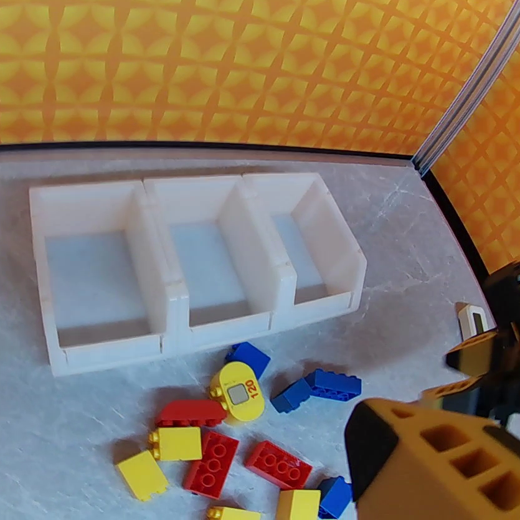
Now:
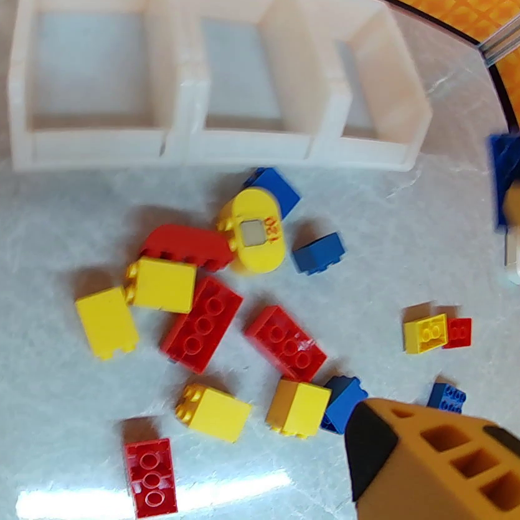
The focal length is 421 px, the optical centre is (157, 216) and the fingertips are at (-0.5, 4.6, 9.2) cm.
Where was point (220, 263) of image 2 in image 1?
[217, 420]
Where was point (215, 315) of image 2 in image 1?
[221, 457]
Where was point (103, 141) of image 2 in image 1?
[117, 349]
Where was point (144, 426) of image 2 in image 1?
out of view
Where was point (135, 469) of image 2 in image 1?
out of view
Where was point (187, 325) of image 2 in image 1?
[201, 467]
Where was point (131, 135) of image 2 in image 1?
[136, 341]
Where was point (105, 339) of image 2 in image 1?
[143, 487]
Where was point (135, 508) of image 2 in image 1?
out of view
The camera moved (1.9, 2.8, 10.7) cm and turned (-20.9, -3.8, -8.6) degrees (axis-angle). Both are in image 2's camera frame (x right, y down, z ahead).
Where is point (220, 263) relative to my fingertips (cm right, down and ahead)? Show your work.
Match in image 1: (217, 420)
Lens distortion: small
Corrected for the turn = (217, 420) rotated by (20.9, 3.8, 8.6) degrees = (221, 262)
Parallax in x = 221 - 220 = 1 px, too small to triangulate
Depth ~ 29.2 cm
Right of the camera = (x - centre x) * depth / focal length = (220 - 157) * 29.2 / 421 = 4.4 cm
Down from the camera = (y - centre y) * depth / focal length = (263 - 216) * 29.2 / 421 = 3.3 cm
Offset = (right, down, depth) - fingertips = (4.4, 3.3, 29.2) - (-0.5, 4.6, 9.2) = (4.9, -1.3, 20.0) cm
Would the fingertips close on that exact spot? no
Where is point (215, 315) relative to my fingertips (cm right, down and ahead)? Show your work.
Match in image 1: (221, 457)
Lens distortion: too large to triangulate
Depth ~ 29.1 cm
Right of the camera ~ 4.1 cm
Down from the camera ~ 7.0 cm
Offset = (right, down, depth) - fingertips = (4.1, 7.0, 29.1) - (-0.5, 4.6, 9.2) = (4.6, 2.4, 19.9) cm
Would the fingertips close on that exact spot? no
